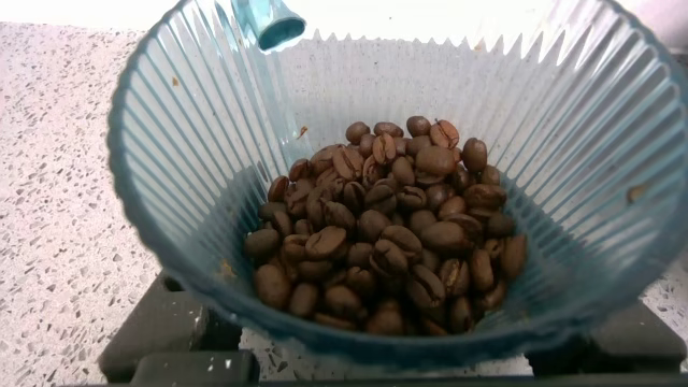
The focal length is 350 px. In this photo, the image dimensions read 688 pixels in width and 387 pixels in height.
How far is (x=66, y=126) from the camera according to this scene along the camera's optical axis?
0.215 m

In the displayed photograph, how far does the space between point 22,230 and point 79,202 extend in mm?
28

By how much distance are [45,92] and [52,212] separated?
0.357 feet

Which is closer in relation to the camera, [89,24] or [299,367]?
[299,367]

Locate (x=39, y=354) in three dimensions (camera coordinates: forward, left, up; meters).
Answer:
(0.139, 0.121, -0.066)

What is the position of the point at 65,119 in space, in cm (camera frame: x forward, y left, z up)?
(21.9, 17.3, 4.6)

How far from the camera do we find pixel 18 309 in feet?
0.494

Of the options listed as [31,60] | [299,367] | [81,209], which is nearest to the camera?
[299,367]

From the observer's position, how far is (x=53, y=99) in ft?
0.756

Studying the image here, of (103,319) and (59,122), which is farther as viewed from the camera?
(59,122)

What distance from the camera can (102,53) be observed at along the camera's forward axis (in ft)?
0.848

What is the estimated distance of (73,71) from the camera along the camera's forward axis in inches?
9.71

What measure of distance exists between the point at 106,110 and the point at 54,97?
4.4cm

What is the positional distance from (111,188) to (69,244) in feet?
0.112

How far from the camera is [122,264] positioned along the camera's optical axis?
16.0cm

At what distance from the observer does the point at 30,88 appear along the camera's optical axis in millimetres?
238

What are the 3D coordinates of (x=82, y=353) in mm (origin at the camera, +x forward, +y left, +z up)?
(139, 103, -65)

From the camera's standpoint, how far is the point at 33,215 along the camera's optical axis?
0.585 feet

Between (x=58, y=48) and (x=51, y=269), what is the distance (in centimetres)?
19.6

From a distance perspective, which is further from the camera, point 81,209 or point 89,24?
point 89,24

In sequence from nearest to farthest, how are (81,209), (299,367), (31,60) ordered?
(299,367)
(81,209)
(31,60)

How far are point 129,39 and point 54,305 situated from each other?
0.685ft

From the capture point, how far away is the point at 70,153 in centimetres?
20.3
